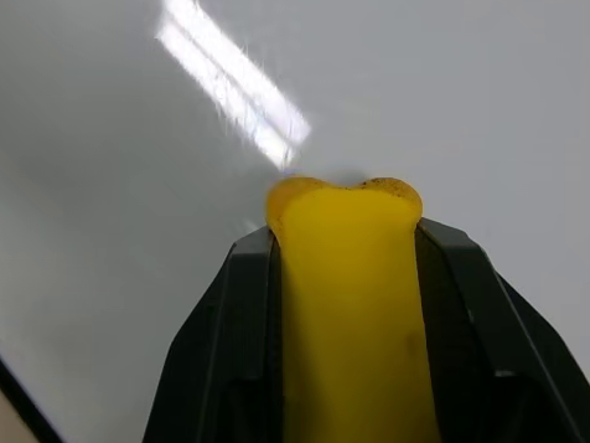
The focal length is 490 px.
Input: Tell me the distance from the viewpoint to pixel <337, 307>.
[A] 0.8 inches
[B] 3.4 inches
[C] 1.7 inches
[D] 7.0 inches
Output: B
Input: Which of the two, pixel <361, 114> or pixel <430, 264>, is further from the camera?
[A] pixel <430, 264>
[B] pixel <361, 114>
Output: B
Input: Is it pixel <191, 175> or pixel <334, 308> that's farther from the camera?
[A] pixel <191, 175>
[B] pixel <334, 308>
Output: A
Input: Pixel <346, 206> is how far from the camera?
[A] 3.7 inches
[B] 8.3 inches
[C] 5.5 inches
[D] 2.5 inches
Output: A
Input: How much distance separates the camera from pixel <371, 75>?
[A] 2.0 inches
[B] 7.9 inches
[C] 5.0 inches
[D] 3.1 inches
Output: C
